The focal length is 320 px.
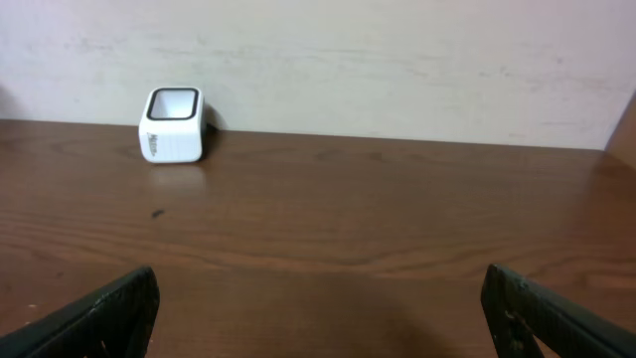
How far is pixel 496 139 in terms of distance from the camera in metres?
0.588

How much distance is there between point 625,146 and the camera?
21.93 inches

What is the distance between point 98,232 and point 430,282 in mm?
359

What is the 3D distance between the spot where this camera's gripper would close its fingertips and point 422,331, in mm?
219

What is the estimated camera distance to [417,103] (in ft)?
1.838

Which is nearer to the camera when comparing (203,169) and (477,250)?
(477,250)

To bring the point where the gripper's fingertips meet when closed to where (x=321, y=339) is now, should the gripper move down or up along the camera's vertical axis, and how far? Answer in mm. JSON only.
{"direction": "down", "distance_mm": 96}

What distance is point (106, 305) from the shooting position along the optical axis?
7.4cm

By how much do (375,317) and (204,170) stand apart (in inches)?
12.73

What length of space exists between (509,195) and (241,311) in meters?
0.397

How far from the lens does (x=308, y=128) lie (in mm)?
593

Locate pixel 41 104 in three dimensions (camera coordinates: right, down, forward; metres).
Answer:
(-0.508, -0.135, 0.592)

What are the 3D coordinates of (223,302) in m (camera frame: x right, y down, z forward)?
(-0.082, 0.111, 0.286)

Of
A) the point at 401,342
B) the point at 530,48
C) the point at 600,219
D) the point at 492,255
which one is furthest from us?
the point at 530,48

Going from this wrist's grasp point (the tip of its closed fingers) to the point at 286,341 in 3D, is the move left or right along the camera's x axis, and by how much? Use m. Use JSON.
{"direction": "left", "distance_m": 0.023}

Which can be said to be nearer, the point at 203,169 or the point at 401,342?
the point at 401,342

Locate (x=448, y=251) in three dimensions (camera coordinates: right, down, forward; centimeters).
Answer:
(14.8, 8.1, 35.6)

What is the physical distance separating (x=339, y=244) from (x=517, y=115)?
430 mm

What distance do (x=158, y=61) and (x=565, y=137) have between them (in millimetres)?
734

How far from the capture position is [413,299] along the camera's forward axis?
0.976 ft

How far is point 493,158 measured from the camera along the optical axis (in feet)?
1.825

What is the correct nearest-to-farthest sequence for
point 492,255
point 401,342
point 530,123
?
1. point 401,342
2. point 492,255
3. point 530,123

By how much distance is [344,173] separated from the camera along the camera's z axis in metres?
0.490

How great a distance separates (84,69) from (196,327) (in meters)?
0.522

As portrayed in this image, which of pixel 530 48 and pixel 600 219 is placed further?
pixel 530 48

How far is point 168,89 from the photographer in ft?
1.690

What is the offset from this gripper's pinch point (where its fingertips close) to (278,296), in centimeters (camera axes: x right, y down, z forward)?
(-3.3, 7.4, 19.9)
